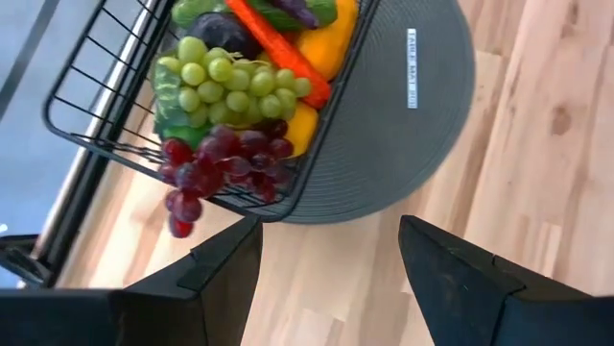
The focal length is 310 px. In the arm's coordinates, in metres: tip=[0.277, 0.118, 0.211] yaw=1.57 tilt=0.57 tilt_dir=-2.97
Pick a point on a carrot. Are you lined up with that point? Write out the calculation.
Carrot: pixel (278, 48)
Spot straight below the gripper: (344, 237)
Error right in the picture ≈ -0.056 m
Error up in the picture ≈ 0.173 m
Picture right, in the arm's axes = (cos(yaw), sin(yaw)) = (cos(1.57), sin(1.57)) = (0.001, 1.000)
Picture up, in the arm's axes = (-sin(yaw), cos(yaw)) = (-1.000, 0.001)
Move = error right · picture right + error up · picture up = -0.056 · (0.001, 1.000) + 0.173 · (-1.000, 0.001) = (-0.173, -0.056) m
New position = tip + move = (0.277, 0.118) + (-0.173, -0.056) = (0.104, 0.062) m
Length of the move = √((-0.173)² + (-0.056)²) = 0.182 m
Lined up (within 0.02 m)? 0.182 ≥ 0.02, so no
